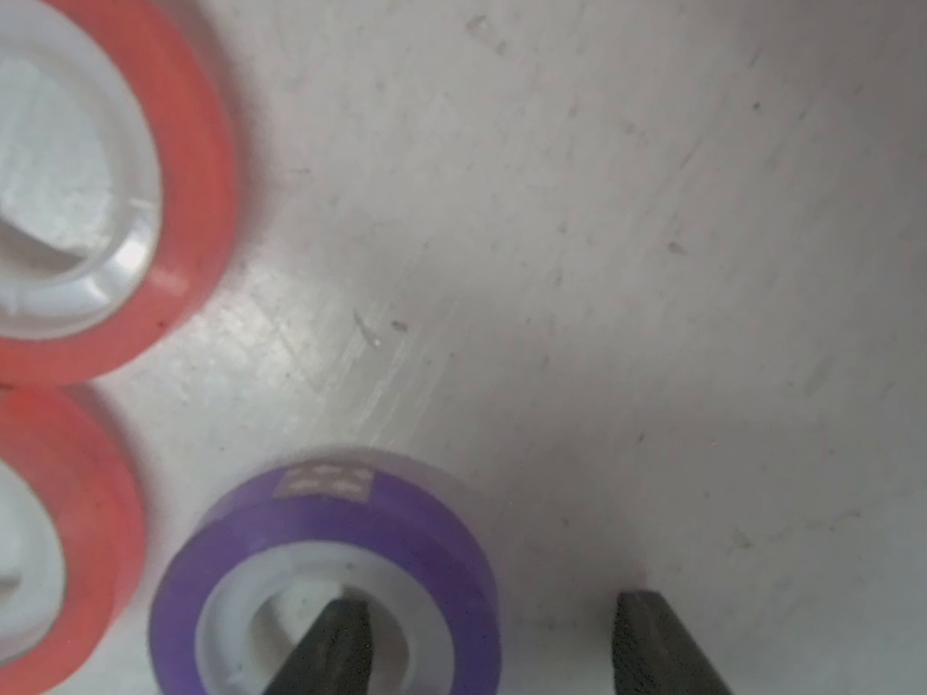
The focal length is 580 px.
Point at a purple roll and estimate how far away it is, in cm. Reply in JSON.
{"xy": [323, 530], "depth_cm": 8.2}
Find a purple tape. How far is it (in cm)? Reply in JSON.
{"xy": [398, 524], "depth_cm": 8.1}
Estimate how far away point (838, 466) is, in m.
0.090
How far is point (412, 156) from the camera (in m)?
0.078
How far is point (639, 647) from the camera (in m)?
0.079
